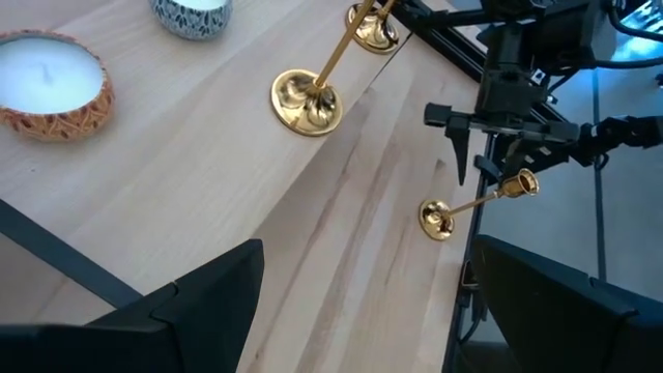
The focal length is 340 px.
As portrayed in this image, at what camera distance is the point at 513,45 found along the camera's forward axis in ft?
1.304

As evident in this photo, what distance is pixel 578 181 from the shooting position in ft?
7.791

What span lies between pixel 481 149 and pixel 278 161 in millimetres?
491

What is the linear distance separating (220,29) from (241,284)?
24.9 cm

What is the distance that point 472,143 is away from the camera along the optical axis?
0.628 meters

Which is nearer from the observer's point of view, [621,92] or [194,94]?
[194,94]

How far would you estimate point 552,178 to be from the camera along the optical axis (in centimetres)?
225.0

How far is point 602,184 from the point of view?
2503 millimetres

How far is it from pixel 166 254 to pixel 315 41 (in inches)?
9.49

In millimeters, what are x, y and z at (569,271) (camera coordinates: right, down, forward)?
(54, 19, 77)

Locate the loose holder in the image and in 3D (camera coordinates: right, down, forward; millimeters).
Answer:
(477, 202), at (197, 17, 461)

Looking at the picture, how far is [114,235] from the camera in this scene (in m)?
0.201

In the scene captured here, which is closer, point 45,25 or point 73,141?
point 73,141

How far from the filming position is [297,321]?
37.5 centimetres

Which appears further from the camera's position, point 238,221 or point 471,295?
point 471,295

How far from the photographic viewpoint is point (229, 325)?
0.265 ft

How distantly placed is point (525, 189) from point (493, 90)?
12.0 centimetres

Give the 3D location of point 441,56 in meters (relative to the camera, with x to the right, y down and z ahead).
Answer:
(0.223, -0.276, 0.690)
